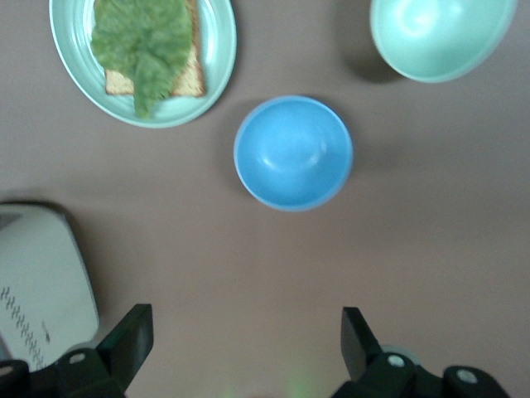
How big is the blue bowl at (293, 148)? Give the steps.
Real size ≈ 13.8 cm
Opposite edges: (251, 112), (334, 194)
Size in the image = sqrt((334 - 251)^2 + (194 - 112)^2) = 117 px
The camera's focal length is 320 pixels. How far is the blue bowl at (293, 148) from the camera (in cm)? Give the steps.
Depth = focal length * real size / size in the image = 320 * 13.8 / 117 = 37.7 cm
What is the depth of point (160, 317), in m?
0.544
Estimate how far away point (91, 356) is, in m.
0.107
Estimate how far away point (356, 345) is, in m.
0.123
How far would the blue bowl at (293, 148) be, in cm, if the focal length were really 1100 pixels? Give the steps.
Depth = focal length * real size / size in the image = 1100 * 13.8 / 117 = 129.7 cm
